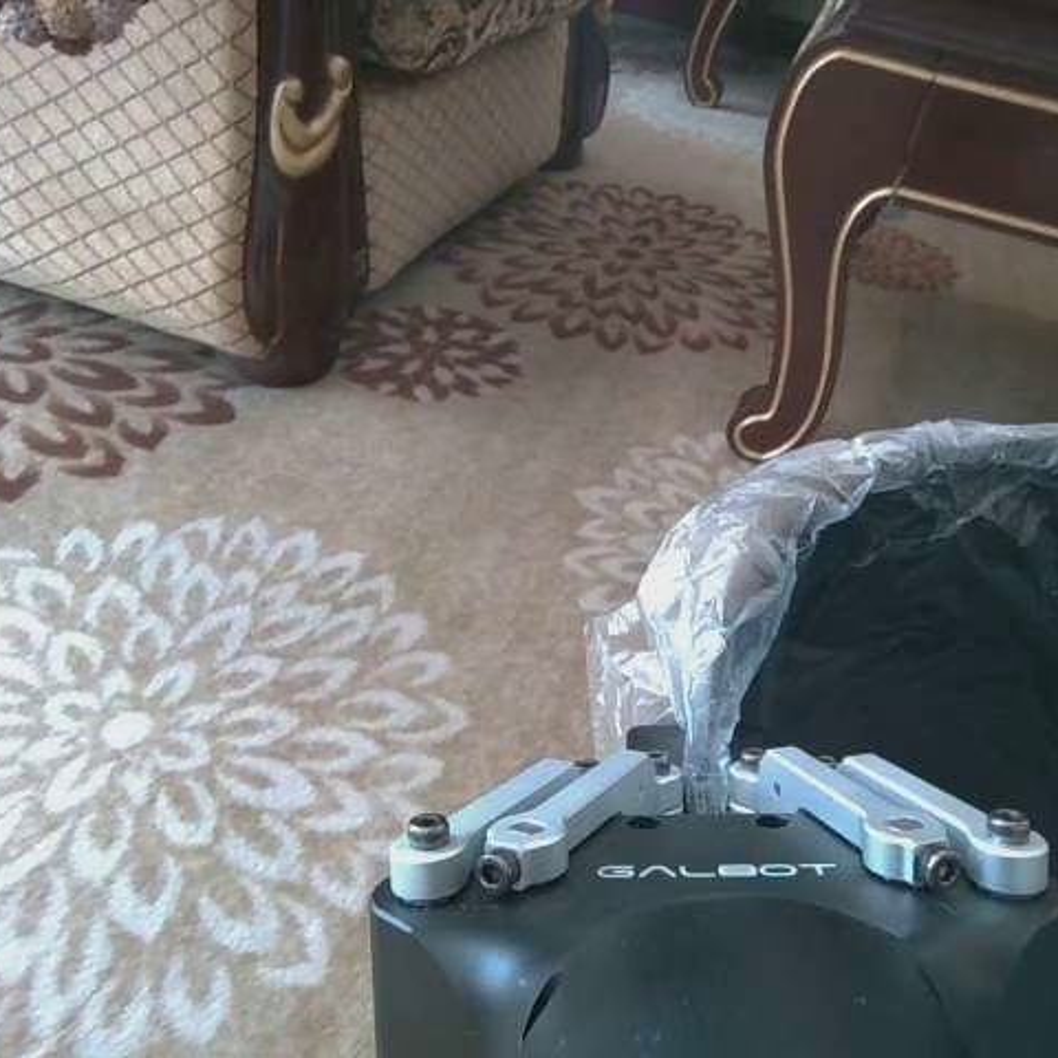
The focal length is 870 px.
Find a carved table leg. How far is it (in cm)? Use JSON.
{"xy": [847, 115], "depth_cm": 72.5}
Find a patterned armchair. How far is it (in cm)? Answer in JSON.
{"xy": [210, 177], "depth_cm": 75.1}
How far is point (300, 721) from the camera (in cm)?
62.6
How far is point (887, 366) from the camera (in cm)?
118.1
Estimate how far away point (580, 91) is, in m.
1.426
